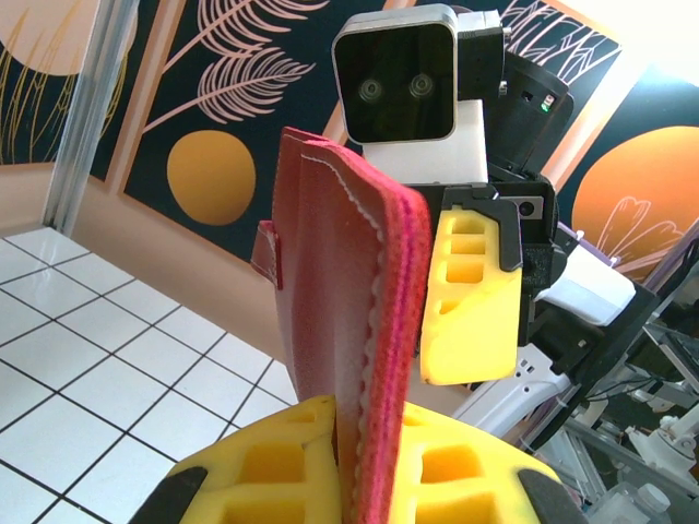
Measured at the fingertips, my distance to the red card holder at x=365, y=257 is 5 cm.
